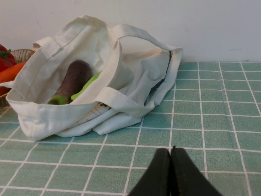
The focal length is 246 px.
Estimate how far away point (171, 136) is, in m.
0.364
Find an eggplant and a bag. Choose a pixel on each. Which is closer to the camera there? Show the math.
Eggplant: at (74, 77), depth ≈ 42.4 cm
Bag: at (51, 117), depth ≈ 33.8 cm
Comparison: 33.8 < 42.4
Closer to the camera: bag
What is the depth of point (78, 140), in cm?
36.1
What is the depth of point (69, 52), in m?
0.456
